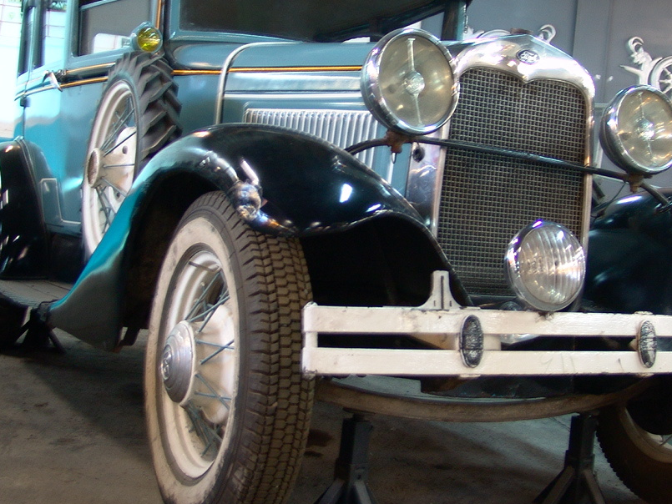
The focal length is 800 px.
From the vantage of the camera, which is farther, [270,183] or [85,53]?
[85,53]

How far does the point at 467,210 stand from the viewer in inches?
78.9

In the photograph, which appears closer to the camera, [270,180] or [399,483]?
[270,180]

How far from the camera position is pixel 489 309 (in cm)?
162

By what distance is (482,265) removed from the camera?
203 cm

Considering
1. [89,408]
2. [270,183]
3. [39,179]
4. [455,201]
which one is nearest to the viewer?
[270,183]

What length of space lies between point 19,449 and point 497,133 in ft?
5.23

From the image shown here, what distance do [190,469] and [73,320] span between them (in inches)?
27.4

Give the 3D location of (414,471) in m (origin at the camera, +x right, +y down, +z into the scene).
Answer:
(0.24, 0.66, 2.45)

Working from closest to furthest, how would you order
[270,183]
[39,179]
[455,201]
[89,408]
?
[270,183], [455,201], [89,408], [39,179]

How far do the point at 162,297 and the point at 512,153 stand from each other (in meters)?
0.93

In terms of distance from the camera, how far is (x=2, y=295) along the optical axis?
300cm

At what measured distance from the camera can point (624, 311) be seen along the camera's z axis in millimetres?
2157

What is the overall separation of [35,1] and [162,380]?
266 centimetres

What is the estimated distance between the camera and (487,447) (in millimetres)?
2776

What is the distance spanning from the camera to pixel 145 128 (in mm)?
2357

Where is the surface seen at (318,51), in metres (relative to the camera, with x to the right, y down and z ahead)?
(-0.05, -0.59, 2.30)

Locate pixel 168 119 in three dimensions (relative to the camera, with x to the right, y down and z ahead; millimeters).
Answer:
(-512, -406, 2427)

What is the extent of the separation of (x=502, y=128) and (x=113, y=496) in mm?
1347

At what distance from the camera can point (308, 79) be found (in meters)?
2.25

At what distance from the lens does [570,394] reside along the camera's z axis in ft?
6.67

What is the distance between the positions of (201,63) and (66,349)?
5.85 feet

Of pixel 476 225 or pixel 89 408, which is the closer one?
pixel 476 225
